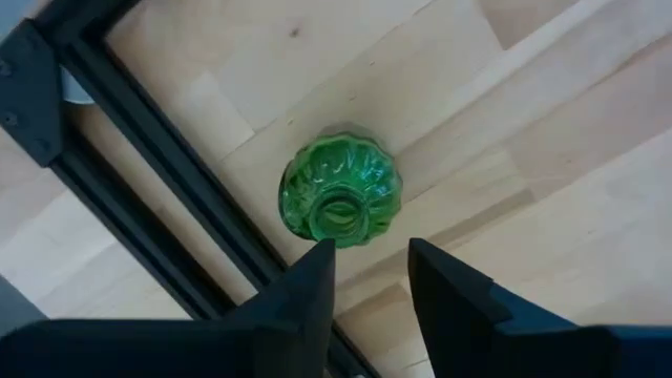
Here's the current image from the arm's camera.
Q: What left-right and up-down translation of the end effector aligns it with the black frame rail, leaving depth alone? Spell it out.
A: Left seven inches, then up three inches.
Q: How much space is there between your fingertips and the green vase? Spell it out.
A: Two inches.
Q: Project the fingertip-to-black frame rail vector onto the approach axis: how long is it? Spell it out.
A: Five inches.
